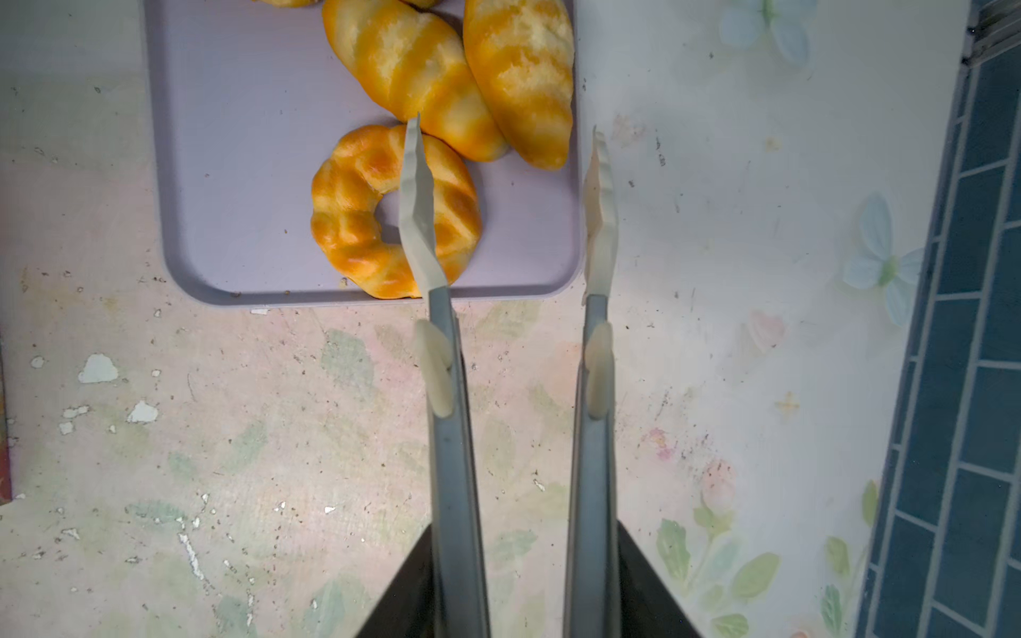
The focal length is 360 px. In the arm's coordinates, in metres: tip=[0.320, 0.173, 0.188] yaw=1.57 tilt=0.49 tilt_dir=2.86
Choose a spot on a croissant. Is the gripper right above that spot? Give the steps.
Croissant: at (399, 47)
Where the gripper would land: (480, 408)
Error right in the image ≈ -0.050 m
Error up in the image ≈ 0.211 m
Image right, in the arm's axes = (cos(yaw), sin(yaw)) = (cos(1.57), sin(1.57)) = (0.001, 1.000)
Image up, in the arm's axes = (-sin(yaw), cos(yaw)) = (-1.000, 0.001)
Move = error right × image right + error up × image up = -0.050 × (0.001, 1.000) + 0.211 × (-1.000, 0.001) = (-0.211, -0.050) m
Goal = tip + move = (0.320, 0.173) + (-0.211, -0.050) = (0.109, 0.123) m
Length of the move = √((-0.211)² + (-0.050)²) = 0.217 m
Lined up (within 0.02 m)? 0.217 ≥ 0.02, so no
